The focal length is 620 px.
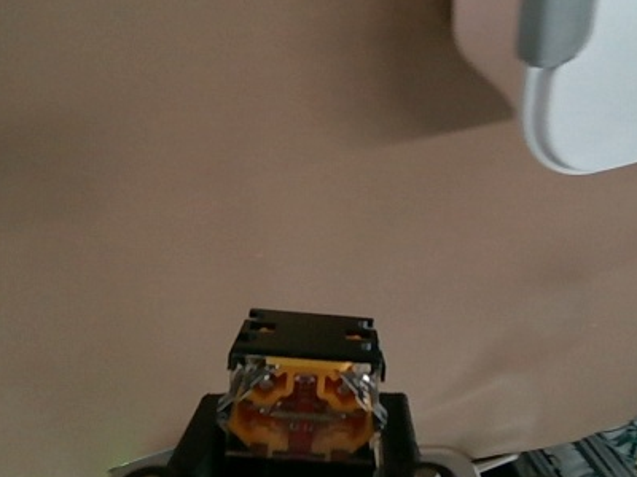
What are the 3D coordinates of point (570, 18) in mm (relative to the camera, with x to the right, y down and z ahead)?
(126, -110, 296)

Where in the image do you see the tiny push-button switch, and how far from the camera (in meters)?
(304, 401), 0.138 meters

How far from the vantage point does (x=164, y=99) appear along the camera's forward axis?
1.371ft

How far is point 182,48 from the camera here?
0.401 metres

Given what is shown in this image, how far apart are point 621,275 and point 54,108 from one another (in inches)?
24.48

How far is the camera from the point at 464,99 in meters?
0.494

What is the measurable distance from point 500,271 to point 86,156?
0.414 metres

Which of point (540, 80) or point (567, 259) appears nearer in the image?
point (540, 80)

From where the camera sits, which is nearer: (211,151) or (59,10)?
(59,10)

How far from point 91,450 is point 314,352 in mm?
527

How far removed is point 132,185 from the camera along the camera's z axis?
0.449m

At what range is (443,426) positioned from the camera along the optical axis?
2.523 feet

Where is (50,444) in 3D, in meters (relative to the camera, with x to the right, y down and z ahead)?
(-0.239, 0.183, 0.573)

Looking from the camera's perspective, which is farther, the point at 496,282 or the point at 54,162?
the point at 496,282

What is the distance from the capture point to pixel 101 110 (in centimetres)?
40.9

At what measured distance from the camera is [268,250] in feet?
1.712

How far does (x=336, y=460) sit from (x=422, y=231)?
1.460ft

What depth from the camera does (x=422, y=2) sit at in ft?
1.421
